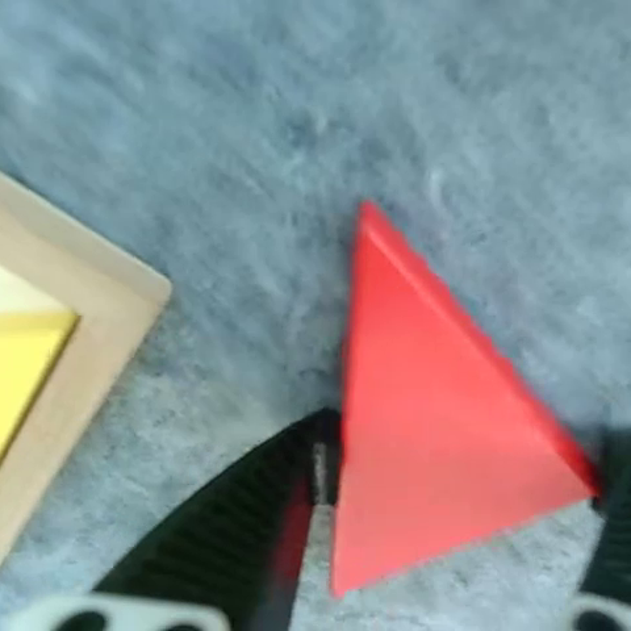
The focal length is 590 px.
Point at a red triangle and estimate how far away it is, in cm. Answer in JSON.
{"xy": [454, 456], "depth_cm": 10.6}
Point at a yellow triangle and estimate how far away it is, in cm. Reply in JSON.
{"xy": [1, 354], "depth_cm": 10.9}
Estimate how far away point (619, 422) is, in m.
0.109
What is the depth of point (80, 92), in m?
0.089
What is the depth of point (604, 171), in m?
0.084
